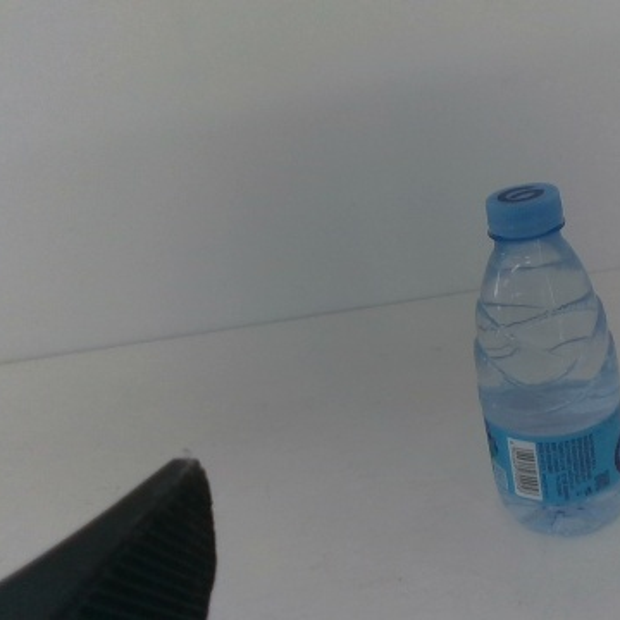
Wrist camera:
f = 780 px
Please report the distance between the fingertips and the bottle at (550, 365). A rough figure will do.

Roughly 0.22 metres.

